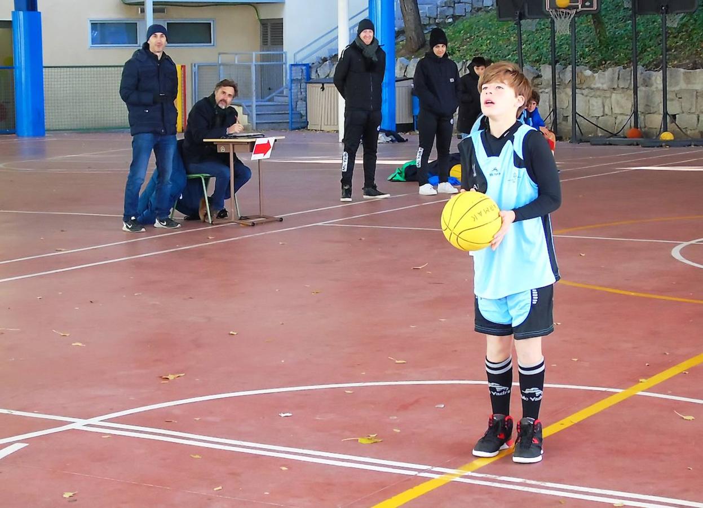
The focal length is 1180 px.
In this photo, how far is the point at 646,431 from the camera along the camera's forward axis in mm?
5117

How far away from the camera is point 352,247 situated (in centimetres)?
1070

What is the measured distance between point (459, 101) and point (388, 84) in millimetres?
11160

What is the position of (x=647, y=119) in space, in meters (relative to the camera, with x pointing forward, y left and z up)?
(25.41, -6.37, 2.88)

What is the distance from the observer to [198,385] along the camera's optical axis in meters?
6.06

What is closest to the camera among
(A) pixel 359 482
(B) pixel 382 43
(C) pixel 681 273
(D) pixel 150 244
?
(A) pixel 359 482

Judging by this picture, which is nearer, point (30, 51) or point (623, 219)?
point (623, 219)

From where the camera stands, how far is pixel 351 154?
13703 mm

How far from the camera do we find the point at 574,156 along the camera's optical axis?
69.3 ft

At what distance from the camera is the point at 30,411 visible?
562cm

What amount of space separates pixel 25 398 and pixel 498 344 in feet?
8.10

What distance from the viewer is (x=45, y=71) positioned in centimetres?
3184

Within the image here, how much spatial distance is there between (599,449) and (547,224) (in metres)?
0.96

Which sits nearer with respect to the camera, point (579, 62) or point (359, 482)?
point (359, 482)

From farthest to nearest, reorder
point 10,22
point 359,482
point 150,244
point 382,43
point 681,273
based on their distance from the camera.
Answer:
point 10,22 → point 382,43 → point 150,244 → point 681,273 → point 359,482

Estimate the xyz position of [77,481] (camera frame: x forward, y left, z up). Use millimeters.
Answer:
(4633, 1075, -893)

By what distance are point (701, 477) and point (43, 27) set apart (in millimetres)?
29990

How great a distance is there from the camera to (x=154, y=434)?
5.21 metres

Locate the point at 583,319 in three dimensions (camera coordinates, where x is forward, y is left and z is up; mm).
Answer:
(7512, -1478, -414)

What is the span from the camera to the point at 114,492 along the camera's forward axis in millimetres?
4488

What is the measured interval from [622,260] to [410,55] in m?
23.6

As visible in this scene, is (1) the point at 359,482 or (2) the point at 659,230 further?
(2) the point at 659,230

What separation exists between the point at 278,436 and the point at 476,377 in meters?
1.36
